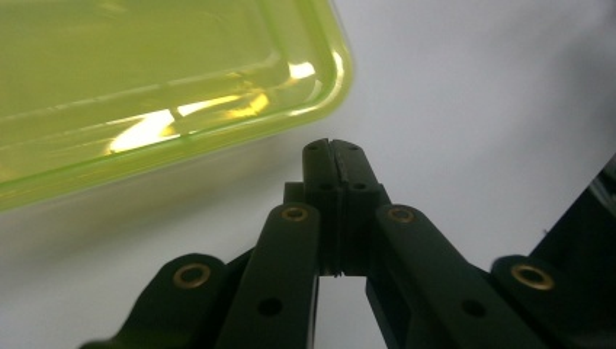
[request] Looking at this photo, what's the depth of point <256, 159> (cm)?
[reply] approximately 15.3 cm
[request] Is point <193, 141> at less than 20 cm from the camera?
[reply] yes
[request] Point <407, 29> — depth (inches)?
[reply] approximately 7.8 in
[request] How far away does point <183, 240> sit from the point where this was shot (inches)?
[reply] approximately 5.4 in
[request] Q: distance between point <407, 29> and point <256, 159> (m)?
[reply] approximately 0.130 m
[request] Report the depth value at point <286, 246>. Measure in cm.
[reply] approximately 6.6 cm
